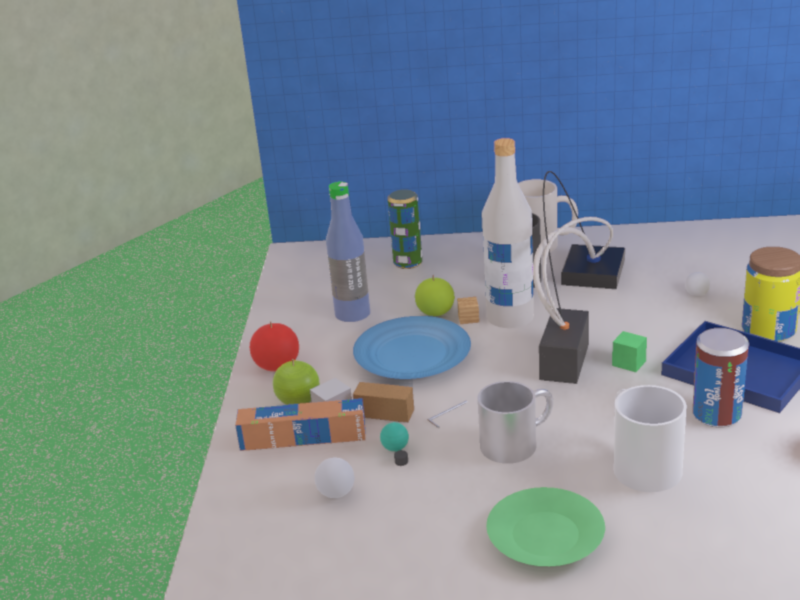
> Along the optical axis, what's the offset from the surface at (230,538) to the can at (405,229)?
0.55 m
> Is it the plate at (411,347) or the surface at (631,401) that's farther from the camera?
the plate at (411,347)
> From the camera's point of view, is the surface at (21,165) or the box at (300,424) farther away?
the surface at (21,165)
